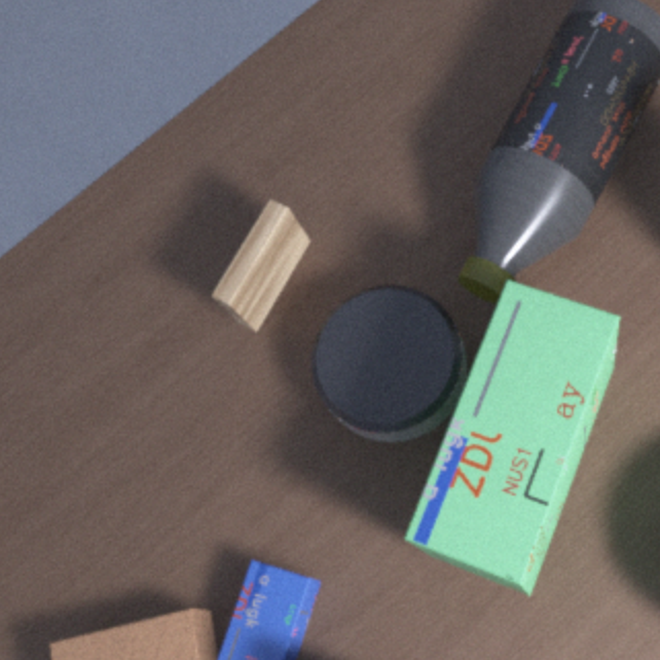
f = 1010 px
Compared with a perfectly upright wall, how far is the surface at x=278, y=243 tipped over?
Approx. 1°.
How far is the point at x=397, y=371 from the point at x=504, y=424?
Approx. 9.7 centimetres.
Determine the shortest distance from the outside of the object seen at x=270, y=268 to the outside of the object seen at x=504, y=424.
Approx. 14.2 centimetres.
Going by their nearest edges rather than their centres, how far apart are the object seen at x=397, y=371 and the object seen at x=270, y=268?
Approx. 4.5 centimetres.
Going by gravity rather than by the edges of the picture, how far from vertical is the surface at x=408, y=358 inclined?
Approx. 90°.
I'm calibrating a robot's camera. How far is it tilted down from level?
Approx. 68°.
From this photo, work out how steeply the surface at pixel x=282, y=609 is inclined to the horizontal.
Approx. 0°.
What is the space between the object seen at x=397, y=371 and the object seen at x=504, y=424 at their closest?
Approx. 1.7 centimetres.
